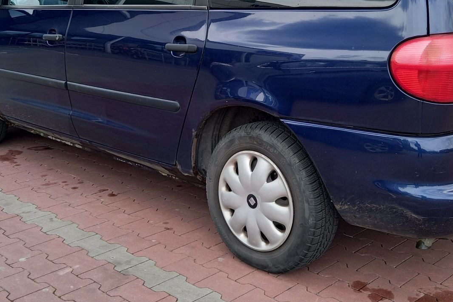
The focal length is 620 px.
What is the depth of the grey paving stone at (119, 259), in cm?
327.7
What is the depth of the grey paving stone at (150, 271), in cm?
310.9
